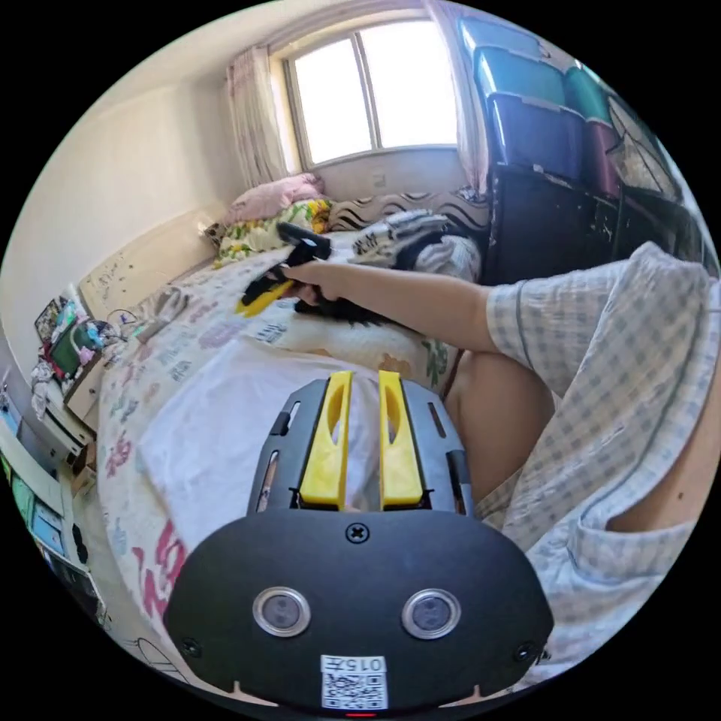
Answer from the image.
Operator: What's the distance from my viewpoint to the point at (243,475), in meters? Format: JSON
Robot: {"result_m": 0.212}
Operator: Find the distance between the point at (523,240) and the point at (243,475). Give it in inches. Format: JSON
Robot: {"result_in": 44.7}
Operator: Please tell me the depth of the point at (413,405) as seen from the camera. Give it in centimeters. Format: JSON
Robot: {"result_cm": 9.5}
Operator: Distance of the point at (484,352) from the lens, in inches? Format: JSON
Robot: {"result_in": 11.1}
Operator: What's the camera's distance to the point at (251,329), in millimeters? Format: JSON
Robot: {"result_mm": 467}
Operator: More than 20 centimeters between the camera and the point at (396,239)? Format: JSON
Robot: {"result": true}
